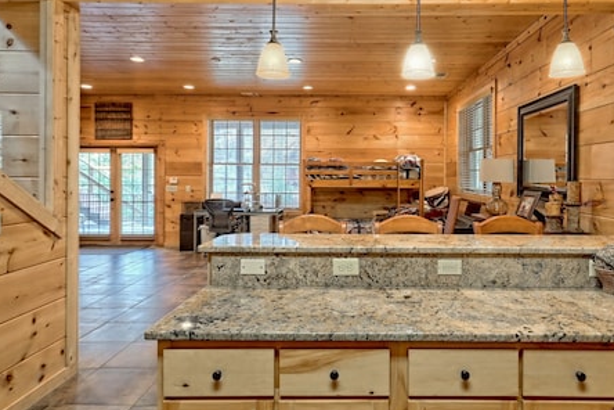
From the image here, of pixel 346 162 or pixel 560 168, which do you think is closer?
pixel 560 168

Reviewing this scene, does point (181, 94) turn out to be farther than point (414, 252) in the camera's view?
Yes

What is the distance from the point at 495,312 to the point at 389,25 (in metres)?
3.05

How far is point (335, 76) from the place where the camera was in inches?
230

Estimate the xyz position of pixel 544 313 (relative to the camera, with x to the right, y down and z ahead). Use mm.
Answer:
(859, 391, 1508)

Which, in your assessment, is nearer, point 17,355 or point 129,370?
point 17,355

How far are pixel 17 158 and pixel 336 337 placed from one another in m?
2.30

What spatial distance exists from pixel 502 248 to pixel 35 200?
8.27ft

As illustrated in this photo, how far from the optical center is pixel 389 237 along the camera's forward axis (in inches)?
86.5

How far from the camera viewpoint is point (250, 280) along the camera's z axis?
1.91 metres

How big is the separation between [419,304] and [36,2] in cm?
277

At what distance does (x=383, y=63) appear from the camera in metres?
5.08

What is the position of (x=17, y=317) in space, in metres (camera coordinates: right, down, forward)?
(-1.55, 0.60, 2.48)

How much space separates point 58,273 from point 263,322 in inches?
74.7

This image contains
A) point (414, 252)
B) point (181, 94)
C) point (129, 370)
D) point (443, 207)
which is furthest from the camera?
point (181, 94)

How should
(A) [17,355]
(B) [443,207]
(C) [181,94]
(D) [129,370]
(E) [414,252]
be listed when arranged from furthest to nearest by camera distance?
1. (C) [181,94]
2. (B) [443,207]
3. (D) [129,370]
4. (A) [17,355]
5. (E) [414,252]

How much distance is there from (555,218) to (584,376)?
1943mm

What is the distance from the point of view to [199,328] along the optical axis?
144 centimetres

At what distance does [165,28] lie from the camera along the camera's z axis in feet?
13.4

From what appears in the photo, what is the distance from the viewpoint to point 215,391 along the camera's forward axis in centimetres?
141

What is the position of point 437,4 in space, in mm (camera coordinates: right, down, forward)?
(782, -1193, 2441)

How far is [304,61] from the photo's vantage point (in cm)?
511

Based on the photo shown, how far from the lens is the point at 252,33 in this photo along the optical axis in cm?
416
